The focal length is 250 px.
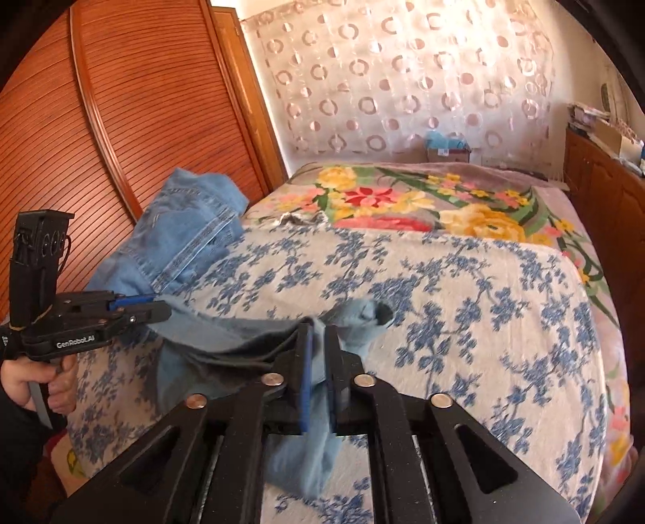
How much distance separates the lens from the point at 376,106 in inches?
61.62

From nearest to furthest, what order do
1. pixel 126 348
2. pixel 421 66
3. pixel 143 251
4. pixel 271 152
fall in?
pixel 143 251 < pixel 126 348 < pixel 421 66 < pixel 271 152

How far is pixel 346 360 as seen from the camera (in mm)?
93

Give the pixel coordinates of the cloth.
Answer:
(225, 343)

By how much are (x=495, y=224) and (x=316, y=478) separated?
0.882 metres

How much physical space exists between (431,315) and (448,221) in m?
0.679

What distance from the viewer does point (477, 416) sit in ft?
0.413

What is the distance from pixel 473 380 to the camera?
14.8 centimetres

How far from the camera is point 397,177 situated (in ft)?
3.493

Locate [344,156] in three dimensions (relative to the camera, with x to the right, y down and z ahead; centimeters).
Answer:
(24.5, -95.3, 198.6)

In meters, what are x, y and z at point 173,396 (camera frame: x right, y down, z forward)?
(-0.128, 0.116, 0.175)

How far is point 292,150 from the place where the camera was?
2.146m

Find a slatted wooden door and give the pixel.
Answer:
(120, 121)

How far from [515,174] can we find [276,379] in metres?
1.359

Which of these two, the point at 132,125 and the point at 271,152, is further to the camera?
the point at 271,152

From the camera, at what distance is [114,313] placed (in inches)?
5.59

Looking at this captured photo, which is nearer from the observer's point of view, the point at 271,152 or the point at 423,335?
the point at 423,335

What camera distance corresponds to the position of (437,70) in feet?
3.808

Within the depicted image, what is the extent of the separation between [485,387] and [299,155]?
233.0cm
